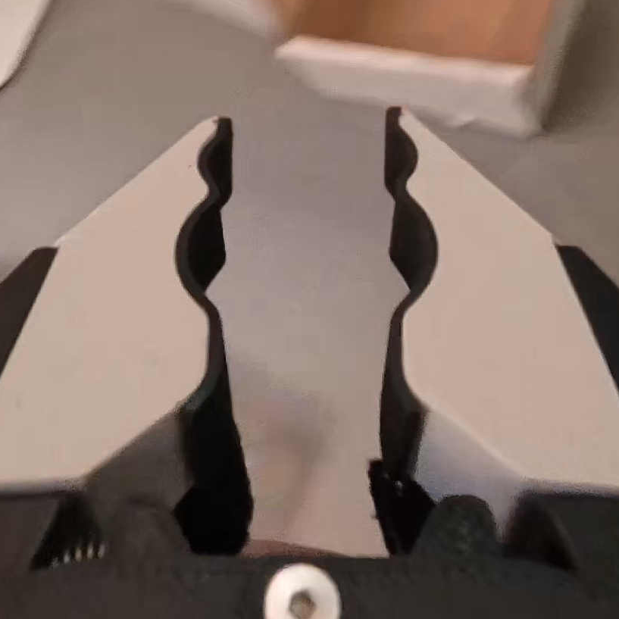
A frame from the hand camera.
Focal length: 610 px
From the camera's point of view, is the open mailer box @ <407, 85> more than 20cm away? True or false?
True

Estimate the distance between the camera and pixel <486, 103>. Measure in centimeters.
The range from the camera to pixel <486, 103> is 23.4cm.

Estimate the real-world distance between the open mailer box @ <407, 85> and pixel <444, 253>. Measure in centimeters.
In the real scene, the open mailer box @ <407, 85> and pixel <444, 253> are separated by 17.6cm, point to point.

I want to know how far pixel <614, 386> is from the camera. Measure in centimeters.
The camera is separated from pixel <614, 386> by 7.5cm.

Is pixel <539, 371> in front of pixel <516, 589>, as seen from the camera? True or false?
False

Give me the direct distance from pixel <395, 401> to pixel <486, 103>. Measure in centimeters.
Taking depth into account, pixel <395, 401> and pixel <486, 103> are 18.9cm apart.

distance pixel <539, 371> and pixel <614, 386>
Measure in centimeters.
A straight line from pixel <539, 371> to pixel <614, 386> would be 0.8cm long.

what is distance of pixel <444, 253> to the camera
Measure in centimeters.
The distance from the camera to pixel <444, 253> is 9.2cm.

